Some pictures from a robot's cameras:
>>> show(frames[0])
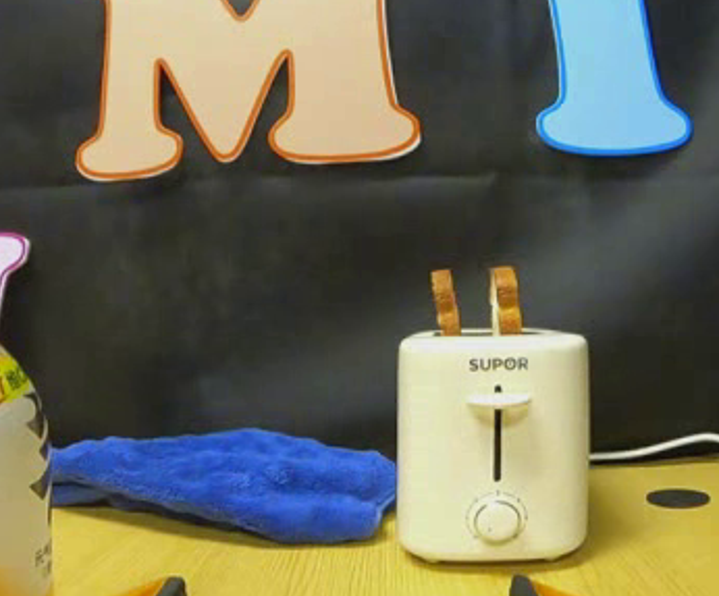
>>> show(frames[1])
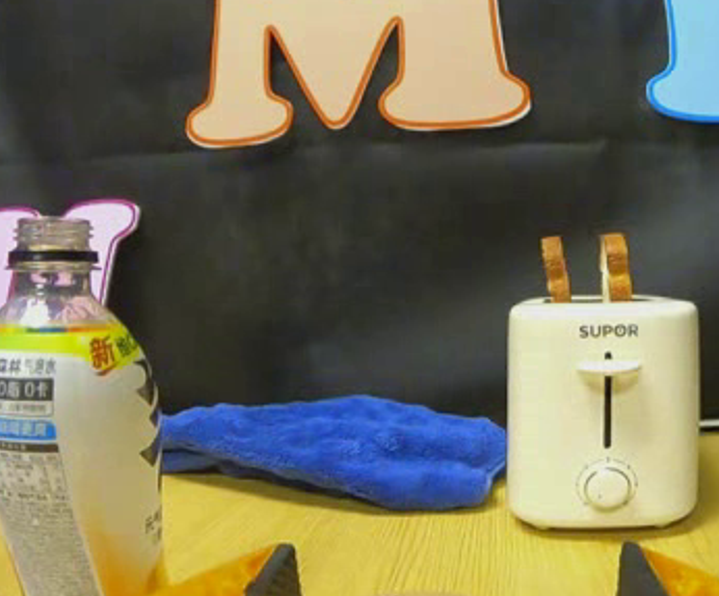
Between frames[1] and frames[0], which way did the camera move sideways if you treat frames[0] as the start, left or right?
Left.

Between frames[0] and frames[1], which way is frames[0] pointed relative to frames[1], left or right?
Right.

